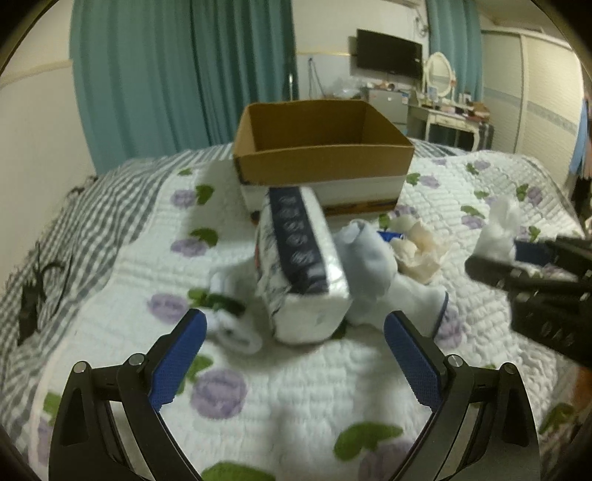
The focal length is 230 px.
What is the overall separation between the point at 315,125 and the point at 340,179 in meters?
0.181

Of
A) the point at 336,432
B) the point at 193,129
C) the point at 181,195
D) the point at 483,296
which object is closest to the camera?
the point at 336,432

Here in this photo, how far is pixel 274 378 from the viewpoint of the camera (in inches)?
6.38

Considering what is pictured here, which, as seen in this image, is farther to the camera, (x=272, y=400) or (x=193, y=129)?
(x=193, y=129)

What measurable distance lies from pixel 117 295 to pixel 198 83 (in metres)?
2.166

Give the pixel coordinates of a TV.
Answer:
(389,54)

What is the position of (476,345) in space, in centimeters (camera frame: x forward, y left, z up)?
(15.2, -17.6, -9.2)

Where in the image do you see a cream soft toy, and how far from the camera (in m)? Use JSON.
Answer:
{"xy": [419, 252], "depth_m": 0.188}

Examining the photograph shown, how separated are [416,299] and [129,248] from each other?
307 millimetres

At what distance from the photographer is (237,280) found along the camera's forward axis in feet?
0.708

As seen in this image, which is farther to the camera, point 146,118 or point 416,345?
point 146,118

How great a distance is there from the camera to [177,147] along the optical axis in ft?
4.322

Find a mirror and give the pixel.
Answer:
(444, 108)

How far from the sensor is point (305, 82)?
5.570ft

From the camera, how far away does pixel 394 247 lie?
0.199 meters

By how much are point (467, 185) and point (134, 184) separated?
629mm

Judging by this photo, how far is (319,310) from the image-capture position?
5.42 inches

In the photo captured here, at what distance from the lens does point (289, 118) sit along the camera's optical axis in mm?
355

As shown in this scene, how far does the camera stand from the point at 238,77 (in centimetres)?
162.8

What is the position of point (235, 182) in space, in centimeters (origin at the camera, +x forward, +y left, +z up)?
(34.9, 9.3, 10.7)

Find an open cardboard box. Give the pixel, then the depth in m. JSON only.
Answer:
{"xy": [322, 156], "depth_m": 0.232}

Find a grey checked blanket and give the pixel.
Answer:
[56, 230]

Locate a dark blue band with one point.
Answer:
(302, 267)
